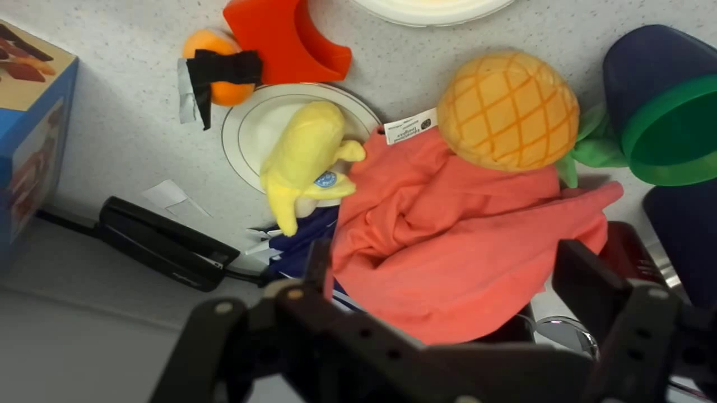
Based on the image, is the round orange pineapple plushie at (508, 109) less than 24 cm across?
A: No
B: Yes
B
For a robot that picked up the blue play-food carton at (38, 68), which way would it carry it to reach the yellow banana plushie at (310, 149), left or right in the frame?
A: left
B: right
B
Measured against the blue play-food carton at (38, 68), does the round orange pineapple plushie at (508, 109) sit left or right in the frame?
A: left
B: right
B
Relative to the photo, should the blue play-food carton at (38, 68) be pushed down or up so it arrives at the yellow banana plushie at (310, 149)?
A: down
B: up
A
